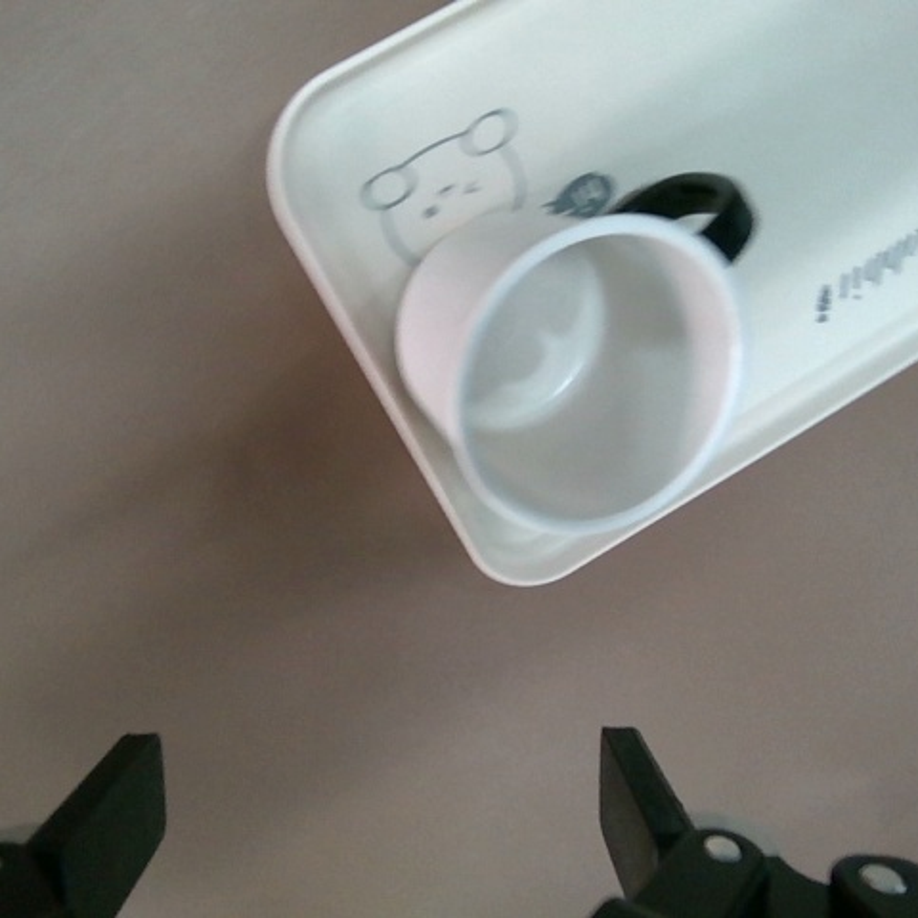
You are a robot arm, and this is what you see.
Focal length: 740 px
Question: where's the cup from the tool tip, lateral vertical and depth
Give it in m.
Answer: right by 0.066, up by 0.098 and forward by 0.146

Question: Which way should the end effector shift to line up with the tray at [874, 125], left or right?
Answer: right

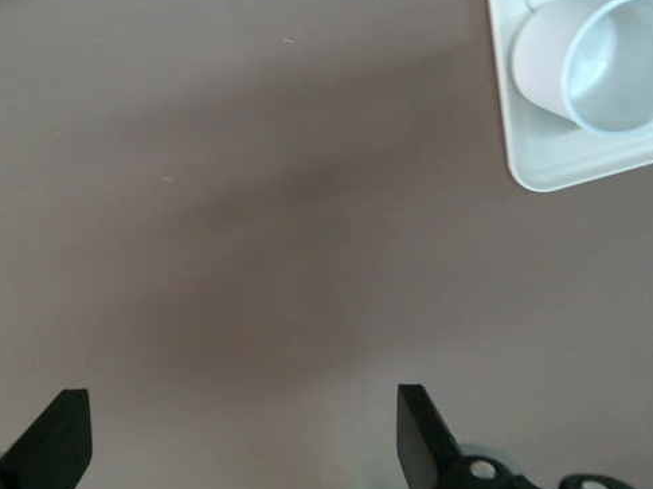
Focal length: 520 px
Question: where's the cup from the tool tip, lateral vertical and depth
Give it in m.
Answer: right by 0.279, up by 0.152 and forward by 0.268

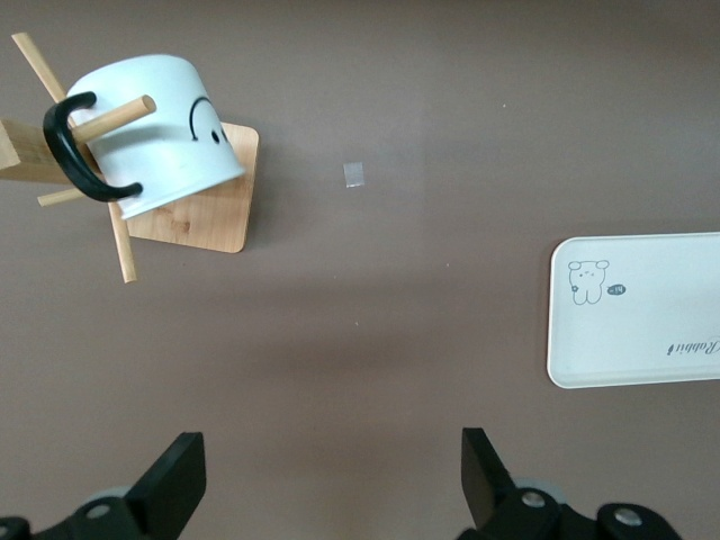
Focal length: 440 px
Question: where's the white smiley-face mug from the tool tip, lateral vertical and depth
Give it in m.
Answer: left by 0.111, up by 0.128 and forward by 0.122

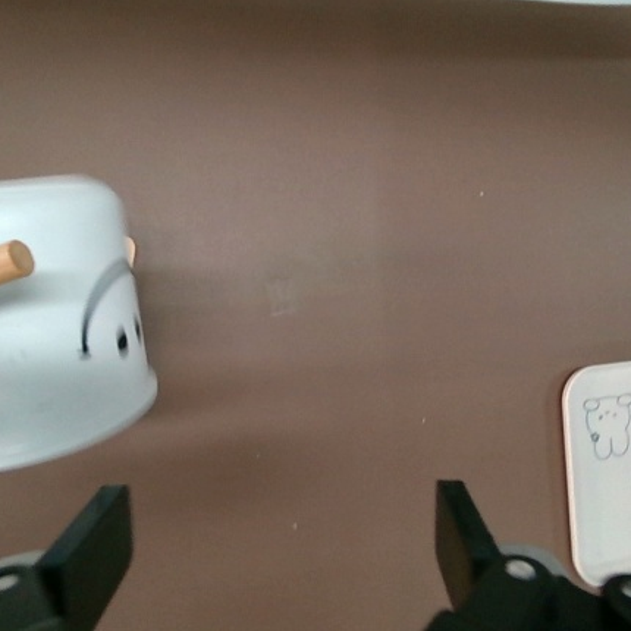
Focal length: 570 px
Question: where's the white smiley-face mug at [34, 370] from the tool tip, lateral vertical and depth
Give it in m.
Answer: left by 0.083, up by 0.033 and forward by 0.022

